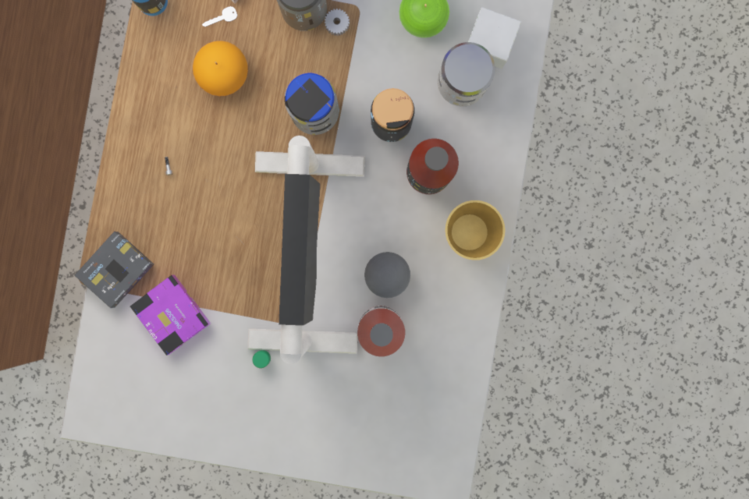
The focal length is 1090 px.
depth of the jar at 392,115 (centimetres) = 147
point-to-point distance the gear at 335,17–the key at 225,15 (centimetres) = 16
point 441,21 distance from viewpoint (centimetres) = 155
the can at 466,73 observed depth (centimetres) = 150
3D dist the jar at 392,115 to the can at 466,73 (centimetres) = 12
